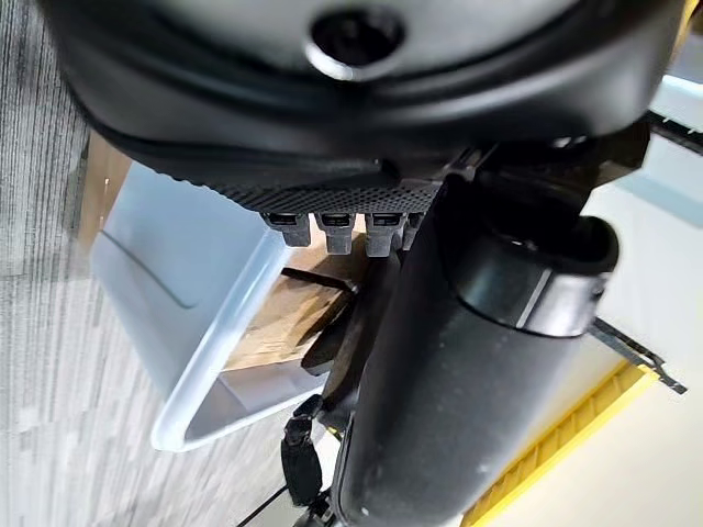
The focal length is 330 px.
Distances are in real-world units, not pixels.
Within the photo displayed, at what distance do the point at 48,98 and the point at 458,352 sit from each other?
2.104 feet

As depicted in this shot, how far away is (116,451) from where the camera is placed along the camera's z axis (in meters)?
1.052

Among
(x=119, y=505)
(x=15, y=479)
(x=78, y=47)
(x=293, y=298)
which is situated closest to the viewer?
(x=78, y=47)

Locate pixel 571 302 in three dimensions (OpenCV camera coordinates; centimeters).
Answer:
(4.0, 0.5, 6.6)

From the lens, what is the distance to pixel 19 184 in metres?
0.477

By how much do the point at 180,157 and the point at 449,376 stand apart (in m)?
0.076

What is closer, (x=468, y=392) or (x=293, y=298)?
(x=468, y=392)

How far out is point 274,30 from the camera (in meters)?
0.045

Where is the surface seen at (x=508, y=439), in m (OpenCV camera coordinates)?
(0.037, 0.043, 0.087)

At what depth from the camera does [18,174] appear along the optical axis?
1.539 ft

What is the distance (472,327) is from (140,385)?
1.142m

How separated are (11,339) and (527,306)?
877 millimetres

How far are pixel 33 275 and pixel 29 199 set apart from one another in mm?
145

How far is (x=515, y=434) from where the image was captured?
0.087m

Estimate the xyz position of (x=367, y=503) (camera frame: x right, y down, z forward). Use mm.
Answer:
(0, 72, 106)

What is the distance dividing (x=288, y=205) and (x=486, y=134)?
57mm

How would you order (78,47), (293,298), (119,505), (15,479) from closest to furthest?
1. (78,47)
2. (293,298)
3. (15,479)
4. (119,505)

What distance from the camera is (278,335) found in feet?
1.562

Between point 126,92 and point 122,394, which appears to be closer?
point 126,92

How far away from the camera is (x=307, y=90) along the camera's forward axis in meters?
0.054

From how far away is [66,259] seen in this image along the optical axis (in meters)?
0.591

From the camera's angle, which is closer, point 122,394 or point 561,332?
point 561,332

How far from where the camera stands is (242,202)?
9.4 centimetres
